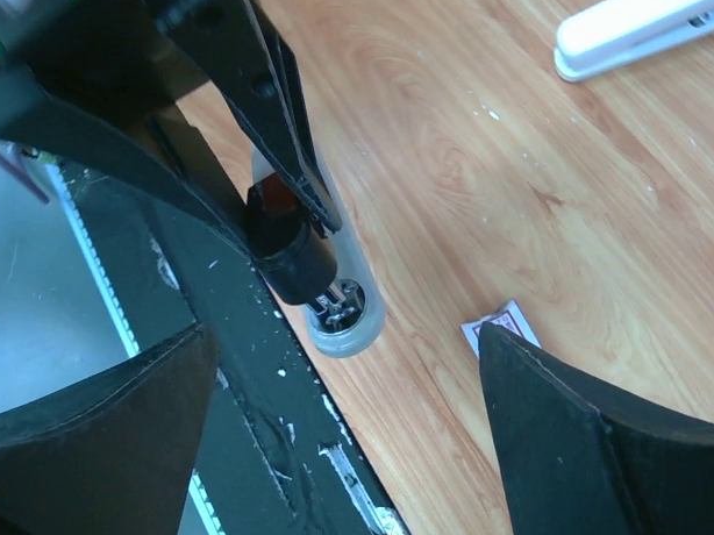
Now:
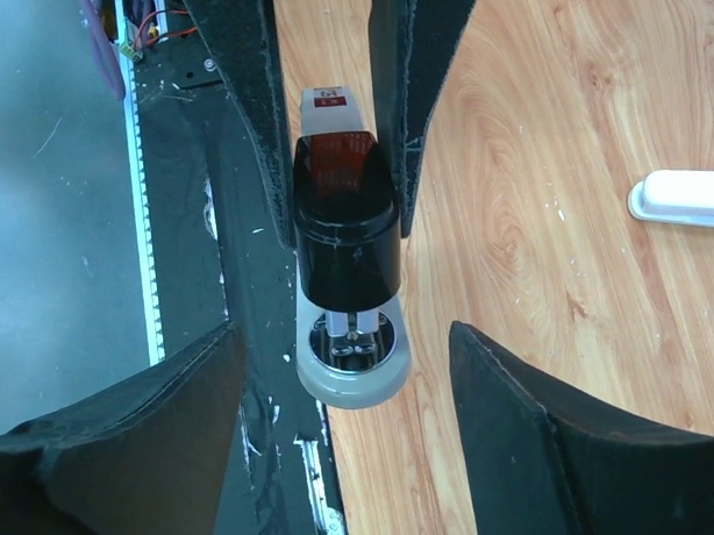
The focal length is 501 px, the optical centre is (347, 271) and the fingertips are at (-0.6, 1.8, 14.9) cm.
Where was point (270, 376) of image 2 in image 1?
[273, 398]
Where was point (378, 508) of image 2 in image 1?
[427, 489]
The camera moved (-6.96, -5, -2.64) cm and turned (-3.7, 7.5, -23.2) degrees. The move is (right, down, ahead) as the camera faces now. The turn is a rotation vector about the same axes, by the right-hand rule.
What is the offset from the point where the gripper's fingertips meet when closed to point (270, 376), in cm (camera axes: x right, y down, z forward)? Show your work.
In image 1: (273, 398)
Lens distortion: small
With the camera's turn undone = (273, 398) rotated by (3.7, -7.5, 23.2) degrees = (168, 315)
Shift in x = 168 − 270 = -102 px
Pixels from centre = 168 − 347 = -179 px
Depth = (focal length × move right − pixels from centre × move ahead) / shift = (501 × (-6.96) − (-179) × (-2.64)) / (-102) = (-3486.96 − 472.56) / (-102) = -3959.52 / (-102) = 38.8 cm
Right of the camera = (x − centre x) × depth / focal length = (270 − 347) × 38.8 / 501 = -6.0 cm
Down from the camera = (y − centre y) × depth / focal length = (376 − 271) × 38.8 / 501 = 8.1 cm
From the fingertips = (right, down, depth) − fingertips = (-6.0, 8.1, 38.8) − (-0.6, 1.8, 14.9) = (-5.4, 6.3, 23.9) cm
Would closing now pinch that exact spot? no
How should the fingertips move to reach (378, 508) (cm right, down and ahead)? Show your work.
In image 1: (427, 489)
Lens distortion: small
With the camera's turn undone = (427, 489) rotated by (3.7, -7.5, 23.2) degrees = (278, 453)
Shift in x = 278 − 378 = -100 px
Pixels from centre = 278 − 347 = -69 px
Depth = (focal length × move right − pixels from centre × move ahead) / shift = (501 × (-6.96) − (-69) × (-2.64)) / (-100) = (-3486.96 − 182.16) / (-100) = -3669.12 / (-100) = 36.7 cm
Right of the camera = (x − centre x) × depth / focal length = (378 − 347) × 36.7 / 501 = 2.3 cm
Down from the camera = (y − centre y) × depth / focal length = (508 − 271) × 36.7 / 501 = 17.4 cm
From the fingertips = (right, down, depth) − fingertips = (2.3, 17.4, 36.7) − (-0.6, 1.8, 14.9) = (2.9, 15.6, 21.8) cm
Would closing now pinch that exact spot? no
